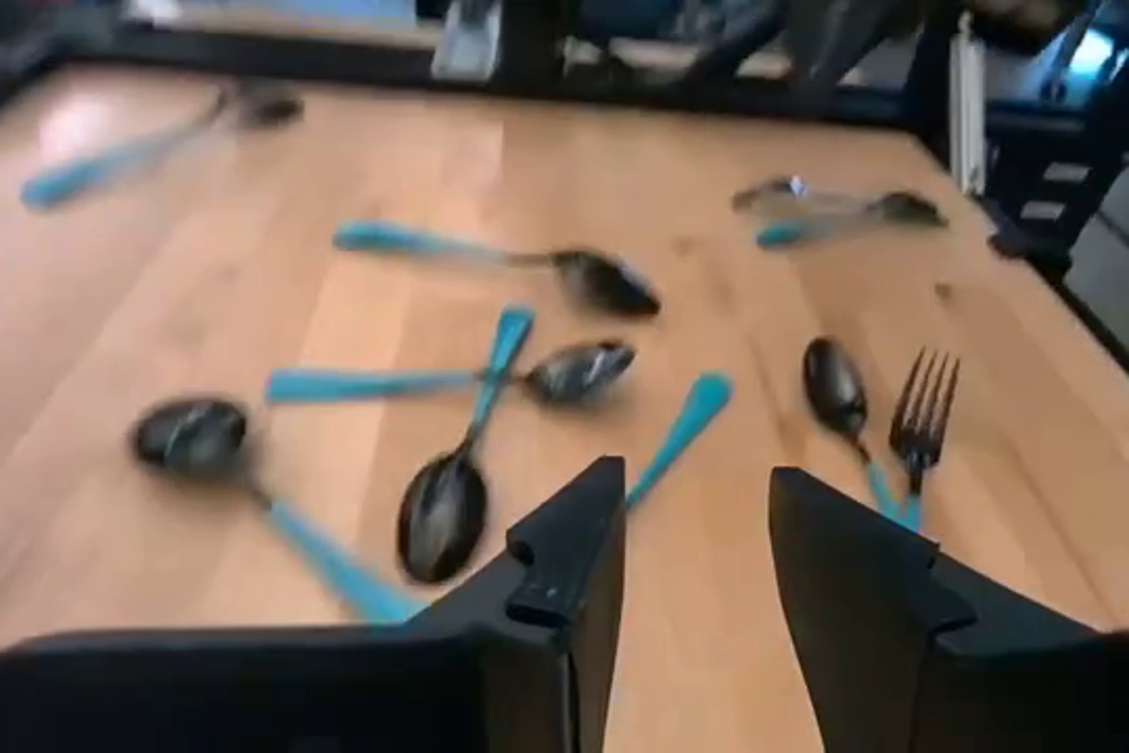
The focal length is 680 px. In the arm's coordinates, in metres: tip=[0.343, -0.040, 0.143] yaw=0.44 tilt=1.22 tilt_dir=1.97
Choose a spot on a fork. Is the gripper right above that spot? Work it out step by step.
Fork: pixel (923, 402)
Spot straight below the gripper: below the picture
Gap right in the picture ≈ 0.153 m
Gap up in the picture ≈ 0.199 m
Picture right, in the arm's axes = (cos(yaw), sin(yaw)) = (cos(0.44), sin(0.44)) = (0.905, 0.426)
Picture up, in the arm's axes = (-sin(yaw), cos(yaw)) = (-0.426, 0.905)
Move = gap right · picture right + gap up · picture up = 0.153 · (0.905, 0.426) + 0.199 · (-0.426, 0.905) = (0.054, 0.245) m
New position = tip + move = (0.343, -0.040) + (0.054, 0.245) = (0.397, 0.205) m
Distance to move = √(0.054² + 0.245²) = 0.251 m
Lined up (within 0.02 m)? 0.251 ≥ 0.02, so no
